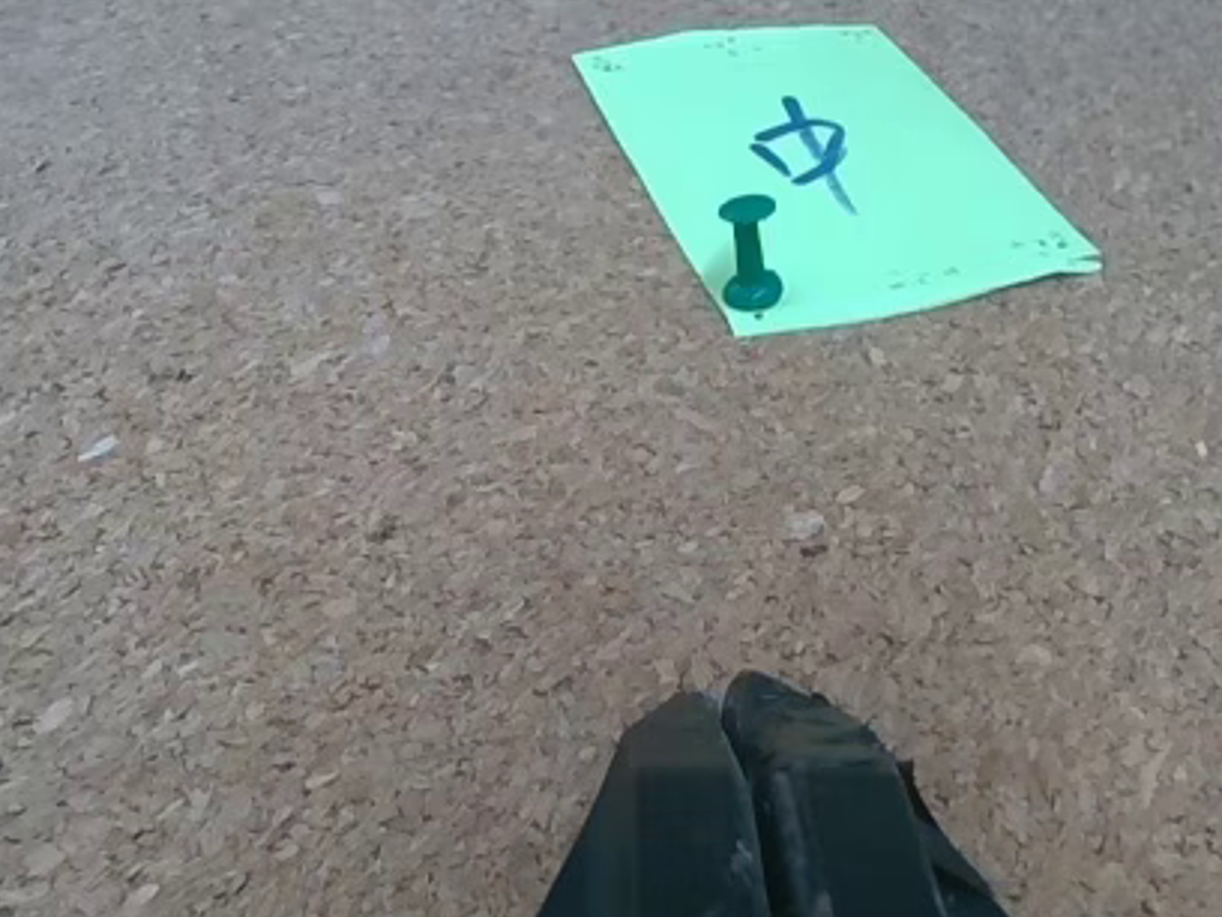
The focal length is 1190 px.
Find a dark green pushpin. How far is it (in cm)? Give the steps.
Pixel: (756, 286)
Edge pixels: (748, 196), (752, 309)
Apparent size = sqrt((752 - 748)**2 + (309 - 196)**2) = 113 px
Physical size ~ 1.4 cm
Distance = focal length * physical size / apparent size = 1190 * 1.4 / 113 = 14.7 cm
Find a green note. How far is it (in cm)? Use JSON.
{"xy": [903, 217], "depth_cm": 16.2}
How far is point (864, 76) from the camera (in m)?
0.187
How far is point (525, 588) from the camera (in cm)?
11.8
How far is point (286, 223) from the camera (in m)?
0.157
